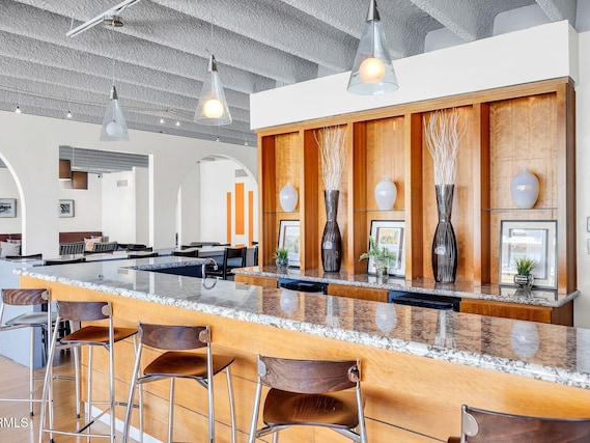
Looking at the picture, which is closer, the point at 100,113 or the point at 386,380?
the point at 386,380

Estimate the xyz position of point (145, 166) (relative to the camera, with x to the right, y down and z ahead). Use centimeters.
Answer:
(-397, -146, 1258)

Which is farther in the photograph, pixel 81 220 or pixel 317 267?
pixel 81 220

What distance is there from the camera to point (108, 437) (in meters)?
3.03

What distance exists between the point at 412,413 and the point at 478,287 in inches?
75.7

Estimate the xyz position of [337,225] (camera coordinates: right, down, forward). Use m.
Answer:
(0.41, 0.04, 4.66)

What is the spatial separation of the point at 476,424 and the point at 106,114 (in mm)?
3585

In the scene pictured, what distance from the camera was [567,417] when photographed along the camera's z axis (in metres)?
1.39

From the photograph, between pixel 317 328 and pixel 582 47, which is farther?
pixel 582 47

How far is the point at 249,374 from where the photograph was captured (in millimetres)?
2470

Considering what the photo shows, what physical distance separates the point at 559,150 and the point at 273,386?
273 centimetres

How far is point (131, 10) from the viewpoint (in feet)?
12.0

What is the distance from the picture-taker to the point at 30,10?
3760 mm

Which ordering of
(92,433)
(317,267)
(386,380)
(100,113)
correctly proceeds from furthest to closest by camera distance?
(100,113)
(317,267)
(92,433)
(386,380)

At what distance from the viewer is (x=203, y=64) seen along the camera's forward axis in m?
5.04

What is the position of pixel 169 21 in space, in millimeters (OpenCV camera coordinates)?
(-1033, -1647, 3903)

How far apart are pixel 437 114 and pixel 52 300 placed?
344 cm

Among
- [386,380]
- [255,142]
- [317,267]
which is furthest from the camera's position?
[255,142]

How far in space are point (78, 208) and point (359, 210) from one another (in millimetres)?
12646

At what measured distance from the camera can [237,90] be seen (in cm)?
575

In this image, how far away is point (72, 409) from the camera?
364 centimetres

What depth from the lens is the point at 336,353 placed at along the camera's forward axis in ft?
6.20

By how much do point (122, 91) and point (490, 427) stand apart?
564 centimetres
